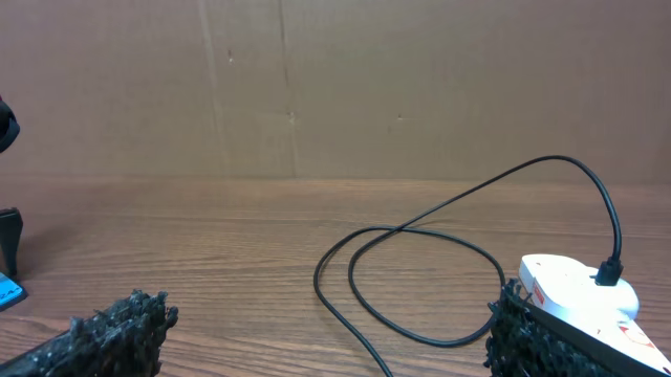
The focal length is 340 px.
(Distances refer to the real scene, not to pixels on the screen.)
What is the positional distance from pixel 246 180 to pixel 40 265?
1.087ft

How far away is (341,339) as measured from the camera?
0.312 metres

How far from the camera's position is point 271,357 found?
0.299 metres

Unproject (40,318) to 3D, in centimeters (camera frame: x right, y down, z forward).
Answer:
(-30.8, 13.9, 35.5)

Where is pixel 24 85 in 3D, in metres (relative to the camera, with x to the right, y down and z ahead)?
(-0.615, -0.204, 0.674)

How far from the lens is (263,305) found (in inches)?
14.07

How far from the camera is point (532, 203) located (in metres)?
0.523

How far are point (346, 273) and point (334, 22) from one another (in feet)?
1.297

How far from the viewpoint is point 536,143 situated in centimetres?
57.2

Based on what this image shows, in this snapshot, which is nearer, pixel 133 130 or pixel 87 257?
pixel 87 257

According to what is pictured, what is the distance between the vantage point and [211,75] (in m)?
0.610

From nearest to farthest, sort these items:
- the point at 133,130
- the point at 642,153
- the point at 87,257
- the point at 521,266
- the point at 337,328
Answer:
the point at 337,328
the point at 521,266
the point at 87,257
the point at 642,153
the point at 133,130

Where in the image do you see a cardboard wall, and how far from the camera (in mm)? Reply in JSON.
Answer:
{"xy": [314, 85], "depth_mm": 590}

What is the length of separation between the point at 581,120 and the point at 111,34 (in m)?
0.820

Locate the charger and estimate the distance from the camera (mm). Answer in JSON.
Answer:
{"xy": [608, 273], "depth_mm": 272}

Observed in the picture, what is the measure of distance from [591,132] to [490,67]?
0.201 meters

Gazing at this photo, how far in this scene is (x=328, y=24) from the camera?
1.795 ft

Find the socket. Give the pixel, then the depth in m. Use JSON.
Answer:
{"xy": [577, 293], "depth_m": 0.273}

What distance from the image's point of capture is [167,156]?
69.1 centimetres

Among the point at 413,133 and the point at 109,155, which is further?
the point at 109,155
